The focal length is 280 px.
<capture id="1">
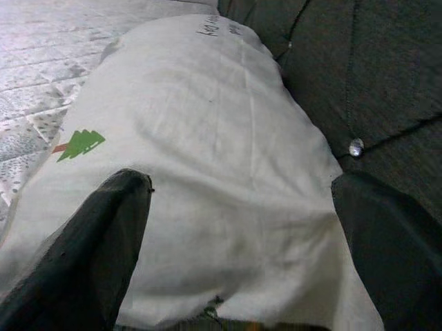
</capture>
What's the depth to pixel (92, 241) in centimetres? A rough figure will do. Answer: That's 6 cm.
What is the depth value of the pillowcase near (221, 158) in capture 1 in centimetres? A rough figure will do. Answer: It's about 25 cm away.
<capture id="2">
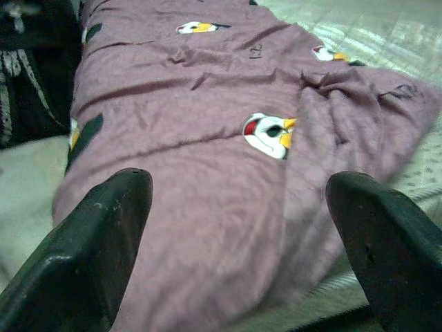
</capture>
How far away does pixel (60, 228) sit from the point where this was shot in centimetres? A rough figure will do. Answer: About 6 cm.
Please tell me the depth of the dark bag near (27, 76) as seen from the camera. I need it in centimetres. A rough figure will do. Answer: Approximately 92 cm.
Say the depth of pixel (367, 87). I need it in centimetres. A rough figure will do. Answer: I'd say 30 cm.
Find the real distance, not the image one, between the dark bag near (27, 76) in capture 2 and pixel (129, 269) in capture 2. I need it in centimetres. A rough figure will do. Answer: Looks like 109 cm.
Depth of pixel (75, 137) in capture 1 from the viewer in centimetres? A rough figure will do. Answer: It's about 29 cm away.
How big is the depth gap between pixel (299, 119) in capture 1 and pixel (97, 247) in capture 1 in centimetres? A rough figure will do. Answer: It's 25 cm deeper.
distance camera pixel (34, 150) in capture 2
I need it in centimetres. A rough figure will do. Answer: The depth is 101 cm.
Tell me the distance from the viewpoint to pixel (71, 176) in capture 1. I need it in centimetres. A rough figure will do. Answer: It's about 26 cm away.
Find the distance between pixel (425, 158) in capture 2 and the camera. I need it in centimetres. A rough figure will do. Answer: I'd say 35 cm.
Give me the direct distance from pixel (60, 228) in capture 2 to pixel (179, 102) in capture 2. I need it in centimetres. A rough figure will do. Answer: Estimated: 37 cm.
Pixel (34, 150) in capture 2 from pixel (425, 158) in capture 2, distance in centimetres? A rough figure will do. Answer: Close to 115 cm.
